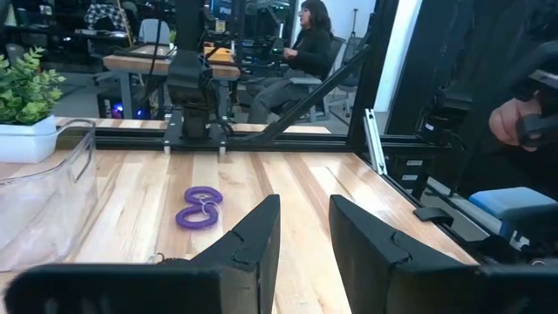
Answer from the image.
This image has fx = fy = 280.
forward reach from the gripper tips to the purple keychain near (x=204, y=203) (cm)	26.9
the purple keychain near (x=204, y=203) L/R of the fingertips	left
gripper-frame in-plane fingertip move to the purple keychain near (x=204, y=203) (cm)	left 12.3 / down 14.6
